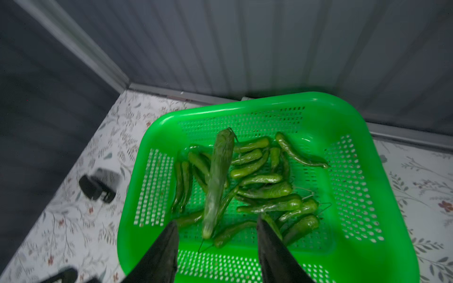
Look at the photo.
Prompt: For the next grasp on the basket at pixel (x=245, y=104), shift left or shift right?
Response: right

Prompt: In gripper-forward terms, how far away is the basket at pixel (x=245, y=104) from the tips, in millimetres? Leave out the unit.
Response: 224

